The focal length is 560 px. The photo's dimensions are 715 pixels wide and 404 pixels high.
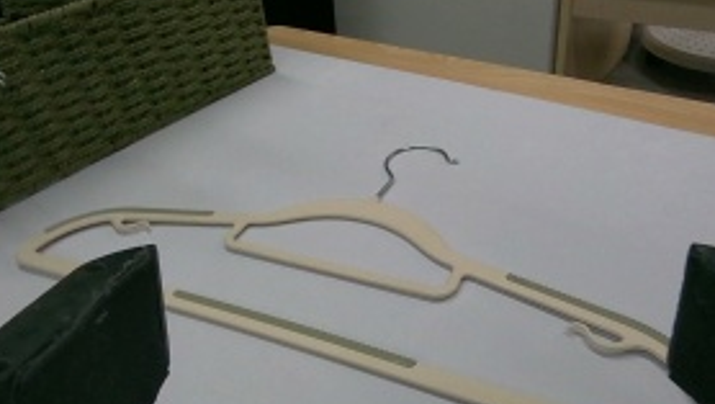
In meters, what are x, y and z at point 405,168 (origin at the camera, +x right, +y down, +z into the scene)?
(0.035, -0.024, 0.409)

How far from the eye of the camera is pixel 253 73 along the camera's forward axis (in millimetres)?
570

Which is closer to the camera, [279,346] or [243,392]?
[243,392]

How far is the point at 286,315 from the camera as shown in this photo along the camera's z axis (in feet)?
0.988

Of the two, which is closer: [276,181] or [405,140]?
[276,181]

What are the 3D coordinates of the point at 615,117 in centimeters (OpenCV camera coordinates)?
(20.1, -6.6, 43.4)

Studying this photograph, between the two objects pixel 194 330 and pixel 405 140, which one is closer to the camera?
pixel 194 330

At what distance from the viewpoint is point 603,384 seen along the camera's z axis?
243 mm

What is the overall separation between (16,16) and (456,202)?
540mm

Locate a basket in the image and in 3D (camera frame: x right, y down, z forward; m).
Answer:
[78, 39], at (-0.213, -0.124, 0.436)

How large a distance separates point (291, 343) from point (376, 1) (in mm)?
1616

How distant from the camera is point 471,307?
0.290 metres

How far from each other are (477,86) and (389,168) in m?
0.151

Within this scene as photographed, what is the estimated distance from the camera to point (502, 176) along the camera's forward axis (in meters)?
0.386

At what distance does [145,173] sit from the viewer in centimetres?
45.0

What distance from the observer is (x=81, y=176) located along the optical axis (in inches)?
18.10

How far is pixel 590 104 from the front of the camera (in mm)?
498

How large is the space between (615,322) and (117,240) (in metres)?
0.312

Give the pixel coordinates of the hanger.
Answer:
(407, 232)
